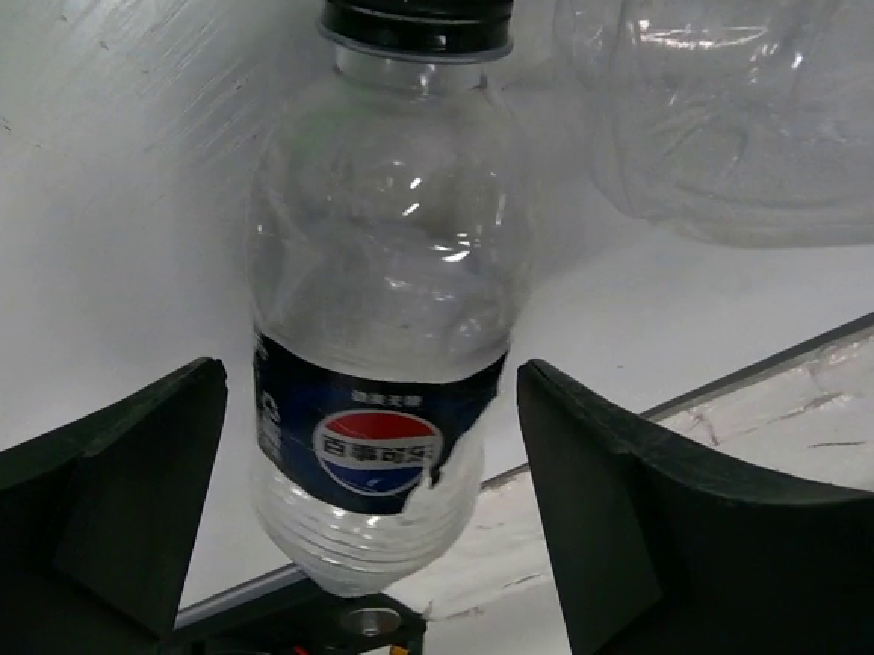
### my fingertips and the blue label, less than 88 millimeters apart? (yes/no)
yes

